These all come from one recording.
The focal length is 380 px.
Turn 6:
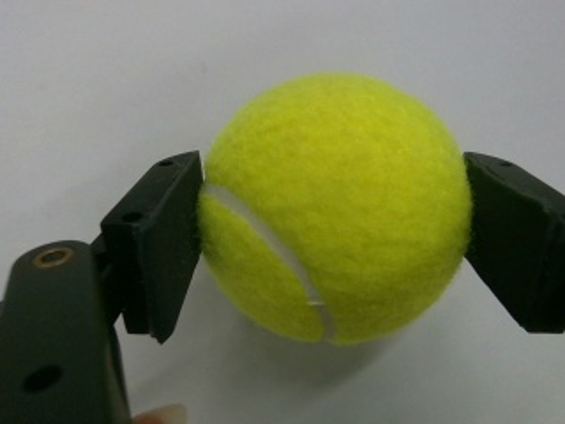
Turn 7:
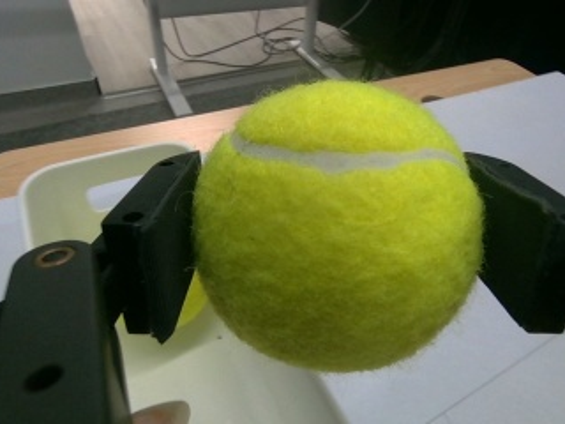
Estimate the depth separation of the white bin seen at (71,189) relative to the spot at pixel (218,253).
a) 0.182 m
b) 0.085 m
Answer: a
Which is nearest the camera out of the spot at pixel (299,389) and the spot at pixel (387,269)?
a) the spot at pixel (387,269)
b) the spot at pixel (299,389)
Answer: a
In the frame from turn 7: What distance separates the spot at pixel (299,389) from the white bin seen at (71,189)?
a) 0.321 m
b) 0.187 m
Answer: b
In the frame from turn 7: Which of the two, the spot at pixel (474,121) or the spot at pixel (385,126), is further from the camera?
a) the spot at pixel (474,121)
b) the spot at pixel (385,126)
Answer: a
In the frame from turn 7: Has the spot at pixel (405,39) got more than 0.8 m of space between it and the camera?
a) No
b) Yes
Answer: b
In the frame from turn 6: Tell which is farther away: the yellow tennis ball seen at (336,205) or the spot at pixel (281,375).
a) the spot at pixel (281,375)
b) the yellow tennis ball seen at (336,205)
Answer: a
